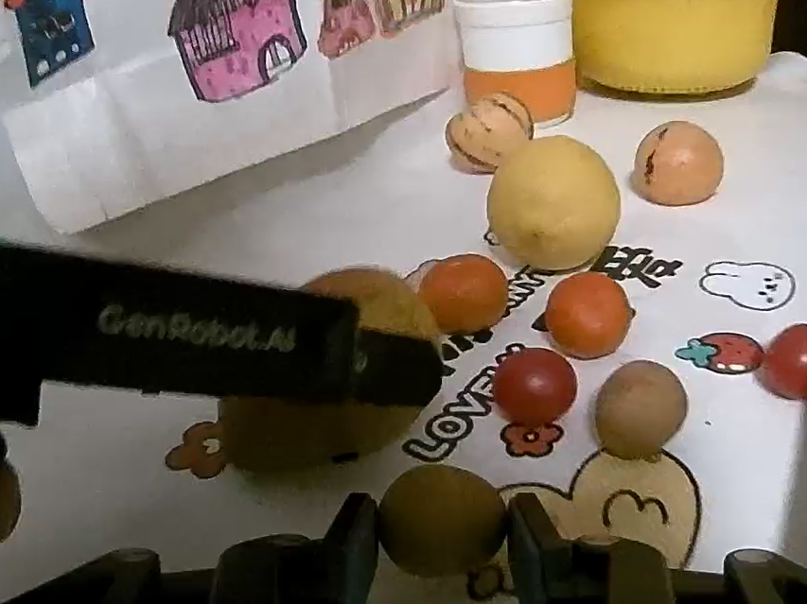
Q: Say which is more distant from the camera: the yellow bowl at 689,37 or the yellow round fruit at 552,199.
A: the yellow bowl
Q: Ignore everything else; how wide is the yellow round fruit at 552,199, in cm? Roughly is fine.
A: 5 centimeters
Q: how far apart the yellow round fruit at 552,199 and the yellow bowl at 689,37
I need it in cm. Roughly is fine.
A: 27 centimeters
